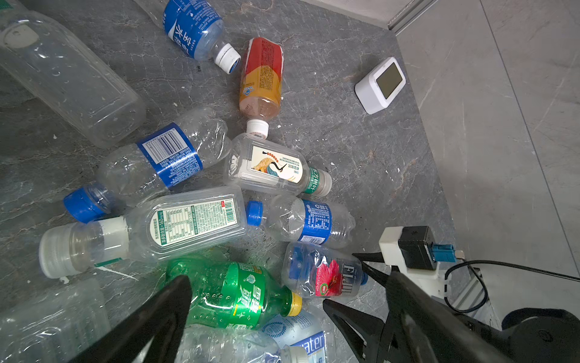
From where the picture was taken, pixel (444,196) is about 575 millimeters away.
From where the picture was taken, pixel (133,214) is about 184 millimeters away.
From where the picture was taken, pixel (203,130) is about 223 millimeters away.
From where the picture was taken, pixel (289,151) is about 271 millimeters away.
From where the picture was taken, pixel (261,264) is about 283 millimeters away.
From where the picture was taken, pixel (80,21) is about 234 millimeters away.
